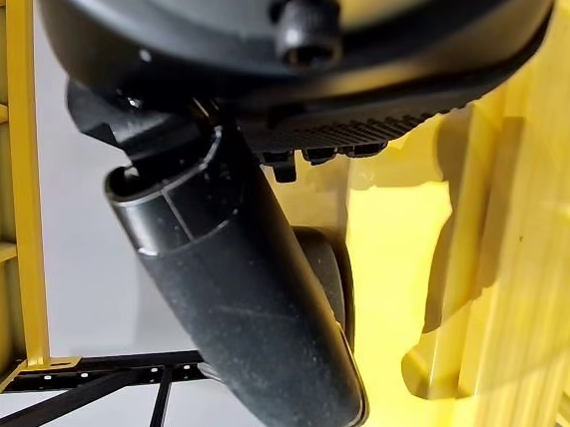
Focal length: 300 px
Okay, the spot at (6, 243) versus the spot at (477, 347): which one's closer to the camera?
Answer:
Between the spot at (6, 243) and the spot at (477, 347), the one closer to the camera is the spot at (477, 347).
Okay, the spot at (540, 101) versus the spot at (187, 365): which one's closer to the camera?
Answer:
Between the spot at (540, 101) and the spot at (187, 365), the one closer to the camera is the spot at (540, 101).
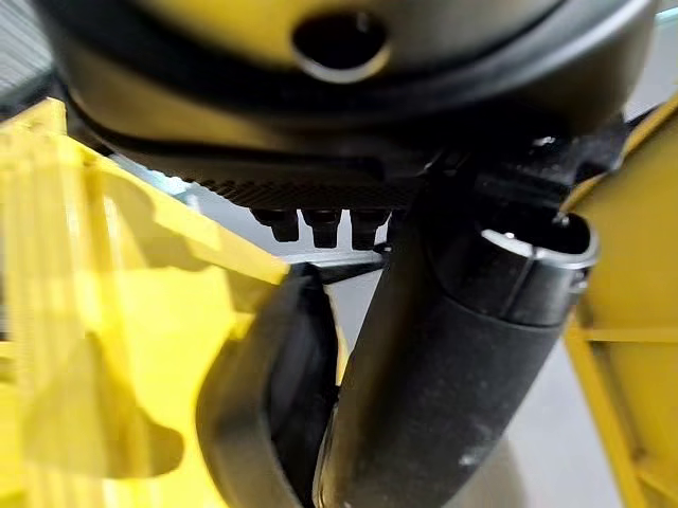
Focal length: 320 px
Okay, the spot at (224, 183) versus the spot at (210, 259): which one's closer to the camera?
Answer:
Between the spot at (224, 183) and the spot at (210, 259), the one closer to the camera is the spot at (224, 183).
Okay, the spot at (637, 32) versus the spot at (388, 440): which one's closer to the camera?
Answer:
Between the spot at (637, 32) and the spot at (388, 440), the one closer to the camera is the spot at (637, 32).
